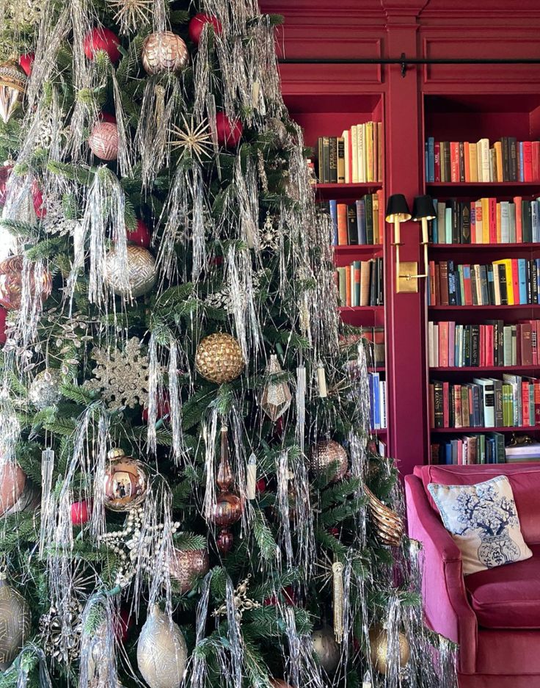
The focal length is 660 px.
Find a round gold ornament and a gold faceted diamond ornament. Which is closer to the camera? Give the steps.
Round gold ornament: at (124, 482), depth: about 143.6 cm
Gold faceted diamond ornament: at (275, 391), depth: about 159.2 cm
Compare the depths: 143.6 < 159.2
Answer: round gold ornament
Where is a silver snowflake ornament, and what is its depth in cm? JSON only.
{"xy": [121, 375], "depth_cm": 154.3}
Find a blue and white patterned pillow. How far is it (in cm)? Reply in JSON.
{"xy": [482, 522], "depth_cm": 295.9}
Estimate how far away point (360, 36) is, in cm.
402.1
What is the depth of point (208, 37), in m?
1.619
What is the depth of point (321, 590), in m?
1.660
